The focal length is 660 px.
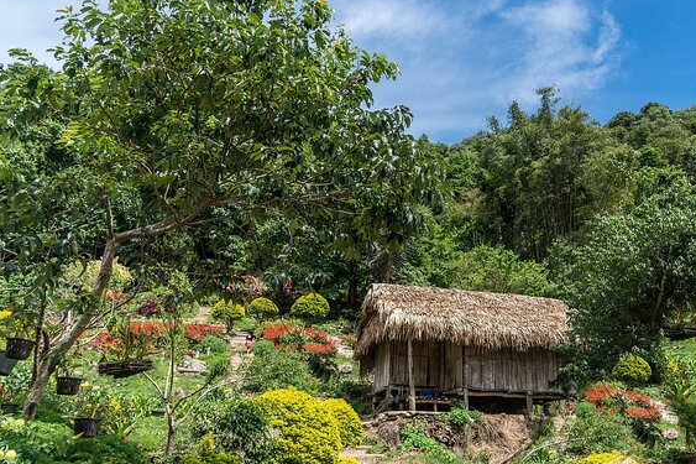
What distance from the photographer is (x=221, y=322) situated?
24891 mm

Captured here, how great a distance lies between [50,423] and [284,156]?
3.75 meters

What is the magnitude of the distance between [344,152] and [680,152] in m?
44.1

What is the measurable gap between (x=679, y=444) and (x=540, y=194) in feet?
74.8

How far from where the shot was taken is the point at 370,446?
47.9 feet

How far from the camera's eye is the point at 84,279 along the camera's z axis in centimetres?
896

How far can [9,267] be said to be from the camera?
4.30 meters

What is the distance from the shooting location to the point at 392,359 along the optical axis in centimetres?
1791

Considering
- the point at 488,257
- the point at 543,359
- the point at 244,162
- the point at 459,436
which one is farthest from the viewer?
the point at 488,257

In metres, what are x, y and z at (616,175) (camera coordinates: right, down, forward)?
(12.84, -2.72, 31.25)

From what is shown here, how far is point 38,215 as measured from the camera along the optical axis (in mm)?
4176

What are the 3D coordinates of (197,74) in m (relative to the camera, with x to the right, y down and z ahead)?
(-1.15, -1.20, 5.08)

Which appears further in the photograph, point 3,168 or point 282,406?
point 282,406

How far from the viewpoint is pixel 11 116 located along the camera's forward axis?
466 cm

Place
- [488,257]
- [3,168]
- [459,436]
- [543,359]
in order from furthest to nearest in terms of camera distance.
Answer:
[488,257], [543,359], [459,436], [3,168]

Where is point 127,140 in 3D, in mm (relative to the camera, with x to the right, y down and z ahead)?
(-1779, -741, 5419)

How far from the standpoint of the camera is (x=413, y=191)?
4916 millimetres

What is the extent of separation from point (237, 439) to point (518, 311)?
1137 centimetres

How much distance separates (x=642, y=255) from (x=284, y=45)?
1328 centimetres

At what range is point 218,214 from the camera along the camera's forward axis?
260 inches

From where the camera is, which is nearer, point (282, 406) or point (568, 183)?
point (282, 406)

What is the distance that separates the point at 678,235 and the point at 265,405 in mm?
10881
